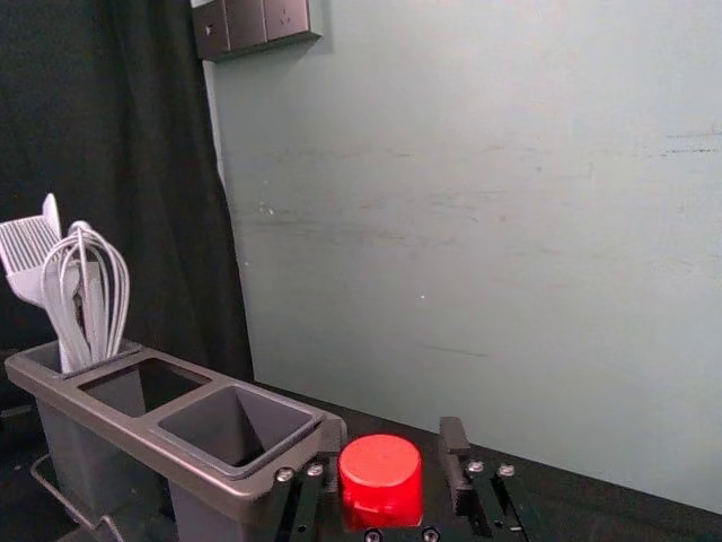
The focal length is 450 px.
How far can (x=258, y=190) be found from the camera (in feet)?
2.890

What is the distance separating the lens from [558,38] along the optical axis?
22.07 inches

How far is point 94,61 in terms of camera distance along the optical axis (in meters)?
0.748

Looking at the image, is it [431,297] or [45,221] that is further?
[431,297]

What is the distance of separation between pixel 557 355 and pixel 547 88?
0.379 meters

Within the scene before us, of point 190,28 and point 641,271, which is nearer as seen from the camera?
point 641,271

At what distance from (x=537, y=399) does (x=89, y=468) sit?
0.624 m

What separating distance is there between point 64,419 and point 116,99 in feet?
2.307

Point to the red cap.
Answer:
(380,475)

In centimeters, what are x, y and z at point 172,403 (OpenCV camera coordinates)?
(-9.1, 6.4, 21.4)

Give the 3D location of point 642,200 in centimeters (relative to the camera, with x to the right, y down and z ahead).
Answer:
(35.8, -9.1, 55.9)

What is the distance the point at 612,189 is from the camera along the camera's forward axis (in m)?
0.574

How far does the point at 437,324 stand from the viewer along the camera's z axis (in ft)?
2.477

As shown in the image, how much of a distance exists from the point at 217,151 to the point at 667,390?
2.847ft

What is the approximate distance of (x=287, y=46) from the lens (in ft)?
2.501

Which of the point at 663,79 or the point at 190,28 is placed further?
the point at 190,28

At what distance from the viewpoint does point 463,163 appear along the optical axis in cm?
66.4

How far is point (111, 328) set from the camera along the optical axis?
0.269 meters
